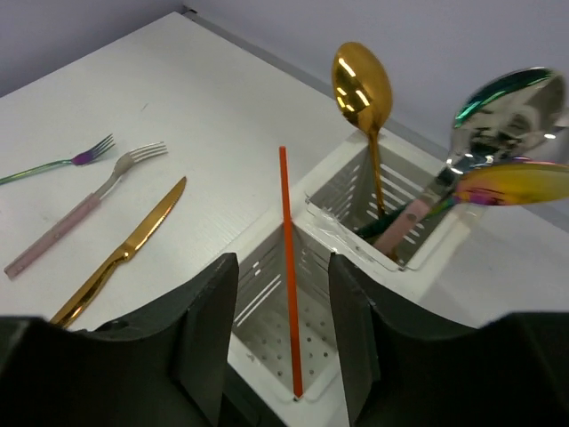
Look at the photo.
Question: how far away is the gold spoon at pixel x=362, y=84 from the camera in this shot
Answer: 9.7 inches

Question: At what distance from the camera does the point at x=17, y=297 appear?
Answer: 13.4 inches

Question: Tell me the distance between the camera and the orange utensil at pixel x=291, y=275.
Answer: 8.7 inches

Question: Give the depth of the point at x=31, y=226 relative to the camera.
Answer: 15.3 inches

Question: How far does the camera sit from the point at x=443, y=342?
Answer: 1.7 inches

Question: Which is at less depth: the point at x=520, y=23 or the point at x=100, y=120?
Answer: the point at x=520, y=23

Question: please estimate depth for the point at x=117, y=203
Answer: 15.8 inches

